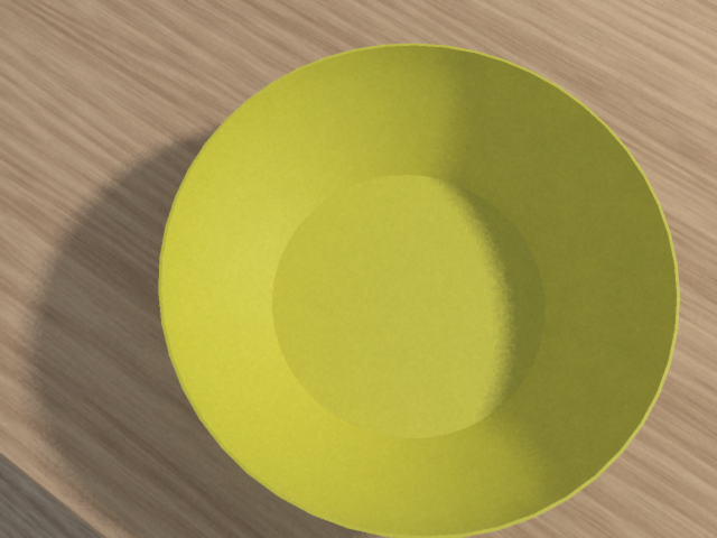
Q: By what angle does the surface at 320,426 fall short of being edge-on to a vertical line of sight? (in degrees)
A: 43 deg
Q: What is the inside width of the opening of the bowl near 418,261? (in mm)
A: 234 millimeters
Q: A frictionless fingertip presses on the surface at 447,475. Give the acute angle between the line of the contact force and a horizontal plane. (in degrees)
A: 40 deg
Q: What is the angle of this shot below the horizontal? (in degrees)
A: 71 deg
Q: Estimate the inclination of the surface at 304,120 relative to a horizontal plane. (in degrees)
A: 56 deg
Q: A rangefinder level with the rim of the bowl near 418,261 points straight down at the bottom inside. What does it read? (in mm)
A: 61 millimeters
